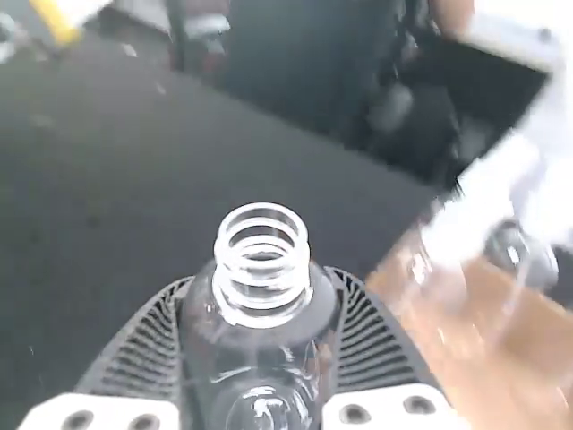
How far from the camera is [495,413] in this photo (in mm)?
251

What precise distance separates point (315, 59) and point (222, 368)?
2.425 ft

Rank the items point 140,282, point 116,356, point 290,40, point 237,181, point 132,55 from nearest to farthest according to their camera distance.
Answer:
point 116,356
point 140,282
point 237,181
point 132,55
point 290,40

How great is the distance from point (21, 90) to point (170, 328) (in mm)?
381

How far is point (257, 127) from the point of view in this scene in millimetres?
428

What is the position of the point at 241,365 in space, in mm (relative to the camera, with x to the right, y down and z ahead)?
(-10, 38, 98)

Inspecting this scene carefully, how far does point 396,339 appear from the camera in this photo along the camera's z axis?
0.096m

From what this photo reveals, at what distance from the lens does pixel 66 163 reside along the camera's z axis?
1.079 feet

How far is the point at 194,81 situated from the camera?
0.468 meters

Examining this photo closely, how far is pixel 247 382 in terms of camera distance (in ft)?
0.331

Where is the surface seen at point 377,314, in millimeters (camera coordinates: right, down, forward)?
(25, 27, 104)

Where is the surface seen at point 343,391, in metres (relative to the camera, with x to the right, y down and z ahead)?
(0.013, 0.037, 0.084)

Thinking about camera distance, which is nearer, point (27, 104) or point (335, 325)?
point (335, 325)

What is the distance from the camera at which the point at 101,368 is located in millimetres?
87

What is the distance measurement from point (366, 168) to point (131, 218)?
0.235m

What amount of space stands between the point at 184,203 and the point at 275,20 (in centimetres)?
52.8

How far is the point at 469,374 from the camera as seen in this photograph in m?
0.268

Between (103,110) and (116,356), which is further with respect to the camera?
(103,110)

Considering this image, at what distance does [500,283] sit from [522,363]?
0.055 m

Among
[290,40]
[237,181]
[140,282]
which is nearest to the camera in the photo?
[140,282]

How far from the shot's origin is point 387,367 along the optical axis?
0.289 feet

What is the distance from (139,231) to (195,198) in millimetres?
56

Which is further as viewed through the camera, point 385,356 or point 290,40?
point 290,40
